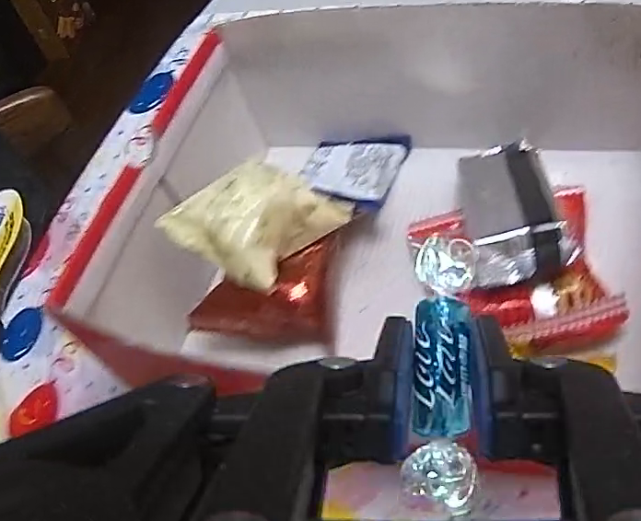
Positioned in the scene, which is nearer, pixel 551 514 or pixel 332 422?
pixel 332 422

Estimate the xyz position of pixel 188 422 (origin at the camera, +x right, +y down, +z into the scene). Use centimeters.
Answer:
(-1.8, 2.1, 8.7)

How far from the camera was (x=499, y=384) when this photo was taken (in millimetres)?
101

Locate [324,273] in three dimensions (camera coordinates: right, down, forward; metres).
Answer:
(0.002, 0.007, 0.370)

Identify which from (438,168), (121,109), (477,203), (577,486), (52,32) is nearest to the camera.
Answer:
(577,486)

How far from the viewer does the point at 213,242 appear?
33.1 cm

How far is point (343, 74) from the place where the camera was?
0.408 meters

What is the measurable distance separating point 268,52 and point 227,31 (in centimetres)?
2.9

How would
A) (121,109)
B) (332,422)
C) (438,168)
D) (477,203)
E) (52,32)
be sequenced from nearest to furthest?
(332,422)
(477,203)
(438,168)
(121,109)
(52,32)

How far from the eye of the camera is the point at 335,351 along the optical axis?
0.370 m

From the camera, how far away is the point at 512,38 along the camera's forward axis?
346 mm

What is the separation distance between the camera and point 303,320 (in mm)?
361

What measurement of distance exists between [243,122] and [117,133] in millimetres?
170

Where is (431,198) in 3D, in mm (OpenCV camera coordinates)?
(67, -37, 410)

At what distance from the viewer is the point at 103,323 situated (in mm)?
340

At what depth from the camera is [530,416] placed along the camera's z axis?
3.67 inches

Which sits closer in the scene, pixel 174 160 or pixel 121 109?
pixel 174 160

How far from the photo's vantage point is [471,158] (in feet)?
1.271

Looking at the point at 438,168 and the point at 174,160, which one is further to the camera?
the point at 438,168

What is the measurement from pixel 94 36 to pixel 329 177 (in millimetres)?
2179

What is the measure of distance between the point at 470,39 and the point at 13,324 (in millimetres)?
372

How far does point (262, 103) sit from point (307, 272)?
0.145 metres
